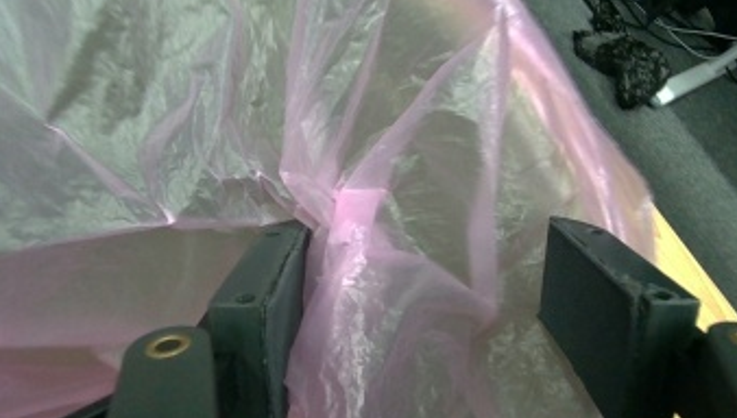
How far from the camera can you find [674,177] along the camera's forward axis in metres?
1.377

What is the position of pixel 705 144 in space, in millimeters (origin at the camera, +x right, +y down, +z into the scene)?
(1084, -207, 1473)

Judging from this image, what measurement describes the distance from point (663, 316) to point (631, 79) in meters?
1.539

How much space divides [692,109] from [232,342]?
6.056ft

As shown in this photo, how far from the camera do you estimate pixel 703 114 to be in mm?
1530

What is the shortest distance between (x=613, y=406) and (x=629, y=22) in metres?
1.785

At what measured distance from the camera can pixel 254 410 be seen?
73mm

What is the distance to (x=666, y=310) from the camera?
67 mm

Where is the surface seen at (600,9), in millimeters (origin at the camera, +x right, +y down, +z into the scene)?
(752, -646, 1509)

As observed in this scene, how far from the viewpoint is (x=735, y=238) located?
135.5cm

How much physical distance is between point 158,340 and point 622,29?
5.739 feet

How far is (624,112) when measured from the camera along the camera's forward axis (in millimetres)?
1418

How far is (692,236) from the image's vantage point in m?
1.307

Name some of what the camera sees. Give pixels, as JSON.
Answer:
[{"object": "bag", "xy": [387, 286]}]

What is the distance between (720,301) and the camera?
37.4cm
